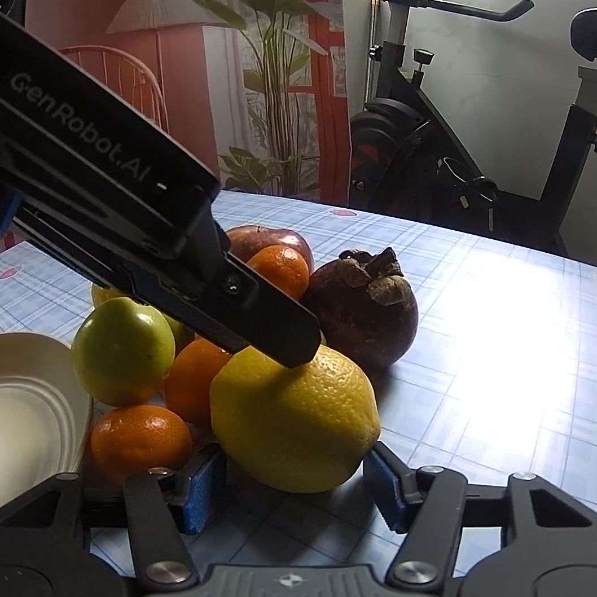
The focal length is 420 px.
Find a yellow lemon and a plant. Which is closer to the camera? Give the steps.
Yellow lemon: pixel (298, 429), depth ≈ 11.6 cm
Plant: pixel (276, 1), depth ≈ 76.9 cm
Depths: 11.6 < 76.9
Closer: yellow lemon
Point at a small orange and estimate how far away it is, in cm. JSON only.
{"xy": [132, 439], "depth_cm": 14.9}
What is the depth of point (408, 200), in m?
1.062
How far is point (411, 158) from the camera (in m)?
1.001
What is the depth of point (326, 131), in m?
1.019
